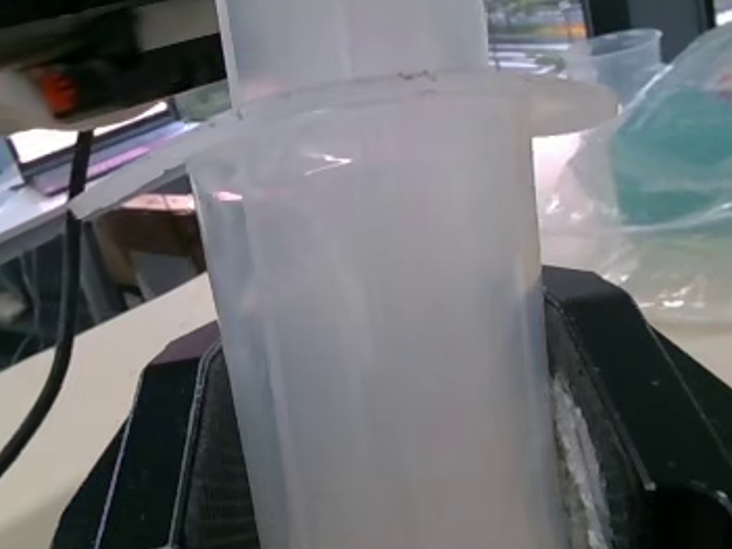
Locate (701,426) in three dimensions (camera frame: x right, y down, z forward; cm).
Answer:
(2.6, 1.2, 6.5)

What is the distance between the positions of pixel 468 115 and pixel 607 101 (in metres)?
0.017

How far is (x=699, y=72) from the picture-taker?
0.505 m

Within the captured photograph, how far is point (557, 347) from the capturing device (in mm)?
81

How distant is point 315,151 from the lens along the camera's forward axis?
72 mm

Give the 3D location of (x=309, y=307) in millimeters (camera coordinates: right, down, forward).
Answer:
(-5, 3, 75)

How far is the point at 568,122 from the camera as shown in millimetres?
83

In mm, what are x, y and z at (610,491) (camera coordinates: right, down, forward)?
(20, 18, 68)

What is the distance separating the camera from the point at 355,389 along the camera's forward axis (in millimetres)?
75

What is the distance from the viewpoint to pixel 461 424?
0.076 m

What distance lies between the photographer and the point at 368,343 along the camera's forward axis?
0.075m

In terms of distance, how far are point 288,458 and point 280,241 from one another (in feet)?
0.067

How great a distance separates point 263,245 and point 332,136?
12 mm

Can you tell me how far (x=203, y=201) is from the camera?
7.7 cm

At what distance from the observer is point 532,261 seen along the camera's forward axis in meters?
0.081

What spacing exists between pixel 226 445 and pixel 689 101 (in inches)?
19.04
